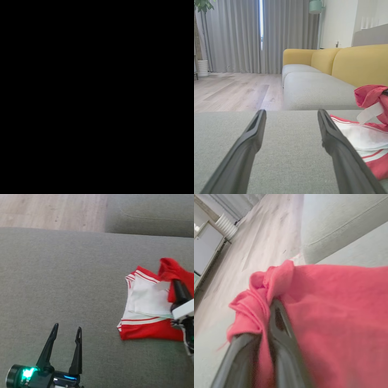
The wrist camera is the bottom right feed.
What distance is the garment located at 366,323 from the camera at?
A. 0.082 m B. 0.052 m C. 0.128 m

C

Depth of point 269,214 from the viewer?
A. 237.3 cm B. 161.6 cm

A

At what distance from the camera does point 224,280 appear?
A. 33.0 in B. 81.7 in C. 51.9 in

B

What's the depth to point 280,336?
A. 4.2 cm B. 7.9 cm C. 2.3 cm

B

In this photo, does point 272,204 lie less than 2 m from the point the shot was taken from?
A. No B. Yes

A

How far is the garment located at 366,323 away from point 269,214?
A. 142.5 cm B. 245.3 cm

B

